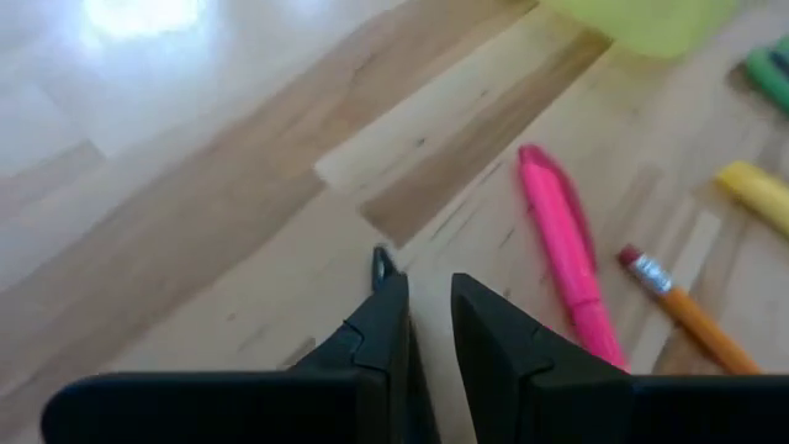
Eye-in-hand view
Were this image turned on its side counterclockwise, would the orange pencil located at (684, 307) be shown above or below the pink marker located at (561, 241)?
above

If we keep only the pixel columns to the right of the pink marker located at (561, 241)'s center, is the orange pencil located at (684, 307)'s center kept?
yes

